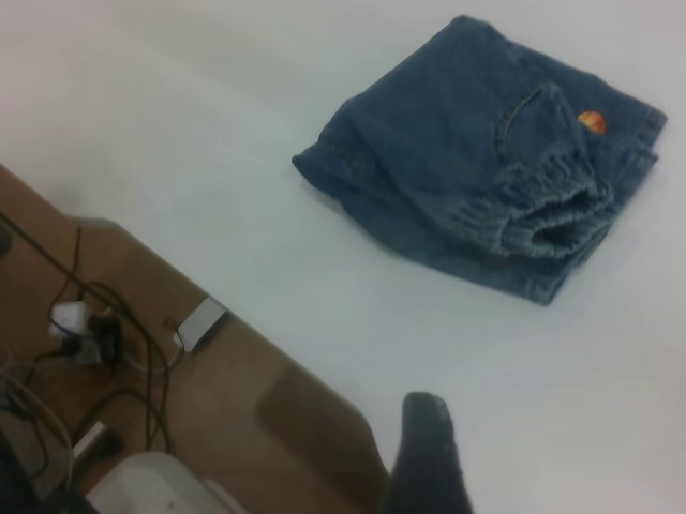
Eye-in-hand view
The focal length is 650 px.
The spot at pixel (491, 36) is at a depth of 642 millimeters.
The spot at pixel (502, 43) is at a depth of 637 millimeters.
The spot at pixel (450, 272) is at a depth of 556 millimeters.
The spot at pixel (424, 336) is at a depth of 538 millimeters.
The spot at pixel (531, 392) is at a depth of 508 millimeters.
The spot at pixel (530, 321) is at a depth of 534 millimeters.
